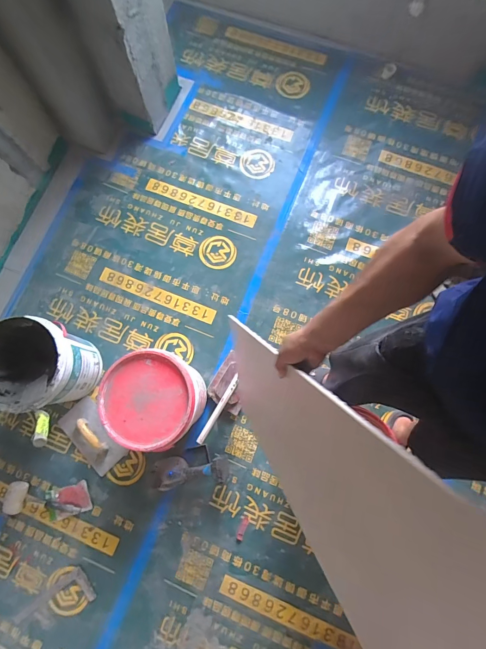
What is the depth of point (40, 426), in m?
0.945
